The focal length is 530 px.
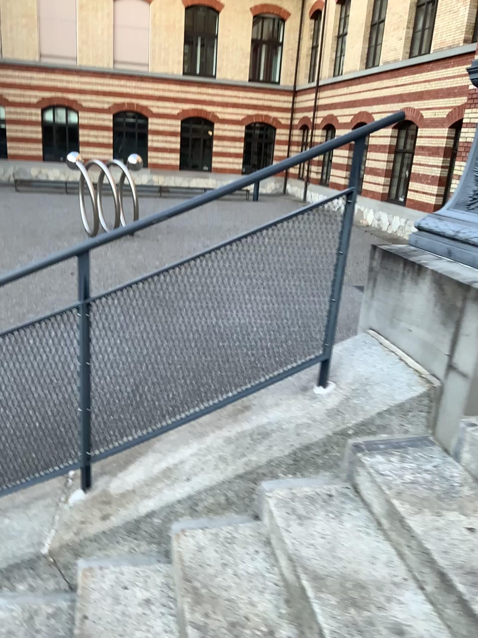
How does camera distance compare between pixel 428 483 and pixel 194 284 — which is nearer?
pixel 428 483

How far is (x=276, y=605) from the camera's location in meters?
1.58

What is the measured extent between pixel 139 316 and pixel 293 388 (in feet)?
2.52

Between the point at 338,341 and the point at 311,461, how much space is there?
653 mm

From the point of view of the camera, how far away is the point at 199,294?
195cm

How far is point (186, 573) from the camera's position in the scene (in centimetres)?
171

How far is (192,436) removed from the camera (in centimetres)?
220

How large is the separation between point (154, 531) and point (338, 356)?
3.34 feet

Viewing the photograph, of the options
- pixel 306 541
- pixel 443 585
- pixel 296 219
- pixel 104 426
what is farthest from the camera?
pixel 104 426

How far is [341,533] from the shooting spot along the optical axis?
5.50 ft

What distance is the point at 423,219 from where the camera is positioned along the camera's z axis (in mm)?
2320

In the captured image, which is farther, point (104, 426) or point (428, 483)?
point (104, 426)

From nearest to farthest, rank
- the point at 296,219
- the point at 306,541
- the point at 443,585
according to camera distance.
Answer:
the point at 443,585 → the point at 306,541 → the point at 296,219

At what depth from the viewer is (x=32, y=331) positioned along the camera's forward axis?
1.93m

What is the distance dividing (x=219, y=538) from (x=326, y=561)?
1.37ft

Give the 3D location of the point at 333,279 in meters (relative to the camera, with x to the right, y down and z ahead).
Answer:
(0.37, -0.13, 2.04)

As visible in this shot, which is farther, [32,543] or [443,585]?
[32,543]

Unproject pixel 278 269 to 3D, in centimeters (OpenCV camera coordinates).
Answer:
(15, -16, 198)

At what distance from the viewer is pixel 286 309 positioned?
2033mm

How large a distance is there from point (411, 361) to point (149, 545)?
1.21 meters

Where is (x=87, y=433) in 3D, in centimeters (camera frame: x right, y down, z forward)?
(-58, 46, 203)

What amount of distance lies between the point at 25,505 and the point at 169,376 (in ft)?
2.72

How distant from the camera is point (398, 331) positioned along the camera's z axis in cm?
225
